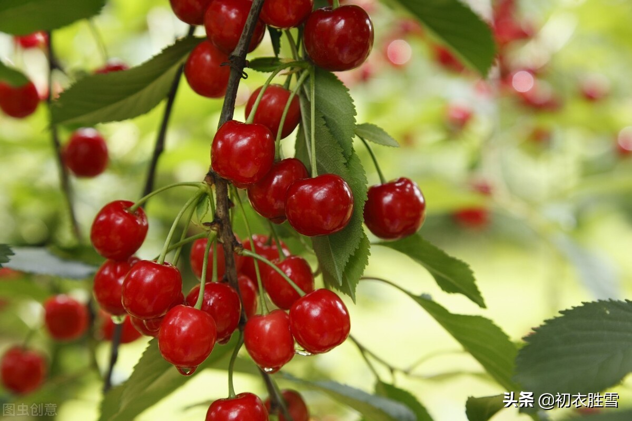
Q1. how wide the ripe cherry at (319, 205) is?
A1. 20 mm or so.

Q2. the green leaf at (122, 89) or the red cherry at (338, 37) nearer to camera
A2. The red cherry.

Q3. how wide would u say the red cherry at (338, 37) is
A3. Roughly 21 mm.

Q4. Tell me how far into the scene the ripe cherry at (319, 205) sits, measured from the camera.
A4. Roughly 245 mm from the viewpoint.

Q5. What's the length of the vector from the ripe cherry at (319, 205) to the green leaf at (122, 89)?
A5. Around 99 mm, point to point.

Q6. Give the 3D distance separating the red cherry at (338, 37) and the green cherry stem at (374, 160).
A6. It comes to 53 mm.

